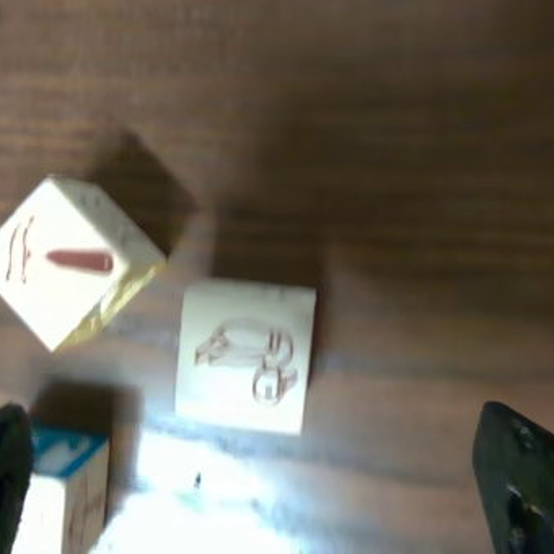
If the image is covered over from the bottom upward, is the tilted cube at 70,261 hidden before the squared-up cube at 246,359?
no
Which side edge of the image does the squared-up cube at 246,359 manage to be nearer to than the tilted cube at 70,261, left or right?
right
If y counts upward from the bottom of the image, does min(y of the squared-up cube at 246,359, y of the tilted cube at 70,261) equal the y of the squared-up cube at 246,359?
yes
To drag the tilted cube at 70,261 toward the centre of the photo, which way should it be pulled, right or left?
right
